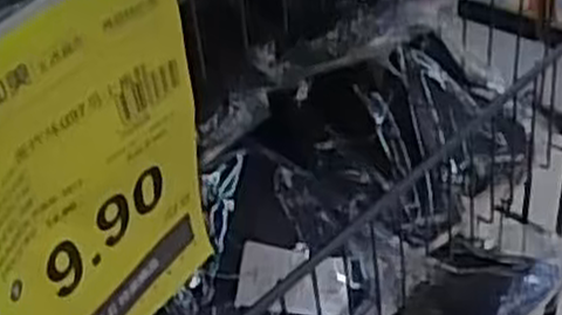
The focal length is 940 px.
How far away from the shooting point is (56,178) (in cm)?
41.0

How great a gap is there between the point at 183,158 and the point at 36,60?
0.12 metres

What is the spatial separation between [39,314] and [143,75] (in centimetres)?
11.8

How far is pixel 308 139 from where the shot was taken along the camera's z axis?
80.3cm

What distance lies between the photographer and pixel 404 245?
2.461 feet

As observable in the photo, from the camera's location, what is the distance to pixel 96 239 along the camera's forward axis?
17.74 inches

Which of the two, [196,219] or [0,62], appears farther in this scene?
[196,219]

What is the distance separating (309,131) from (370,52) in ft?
0.33

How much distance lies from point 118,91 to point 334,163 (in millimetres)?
393

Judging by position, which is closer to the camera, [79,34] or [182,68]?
[79,34]

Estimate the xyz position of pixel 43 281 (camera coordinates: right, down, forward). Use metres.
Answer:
(-0.107, 0.056, 0.426)

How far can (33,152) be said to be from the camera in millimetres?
394

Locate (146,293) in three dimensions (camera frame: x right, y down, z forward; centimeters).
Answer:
(-7.1, 7.2, 50.2)

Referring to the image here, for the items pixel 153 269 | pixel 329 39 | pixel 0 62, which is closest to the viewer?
pixel 0 62

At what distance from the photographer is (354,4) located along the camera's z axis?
0.72 meters

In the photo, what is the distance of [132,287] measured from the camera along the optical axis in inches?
19.26

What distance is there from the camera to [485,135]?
814mm

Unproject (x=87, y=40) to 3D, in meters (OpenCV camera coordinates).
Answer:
(-0.081, -0.049, 0.395)

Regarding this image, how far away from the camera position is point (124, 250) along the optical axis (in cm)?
47.2

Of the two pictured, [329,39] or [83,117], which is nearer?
[83,117]

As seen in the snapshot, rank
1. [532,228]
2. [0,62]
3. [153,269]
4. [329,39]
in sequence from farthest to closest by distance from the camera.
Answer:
1. [532,228]
2. [329,39]
3. [153,269]
4. [0,62]

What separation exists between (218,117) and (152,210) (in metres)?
0.18

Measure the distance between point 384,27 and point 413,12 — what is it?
0.04 metres
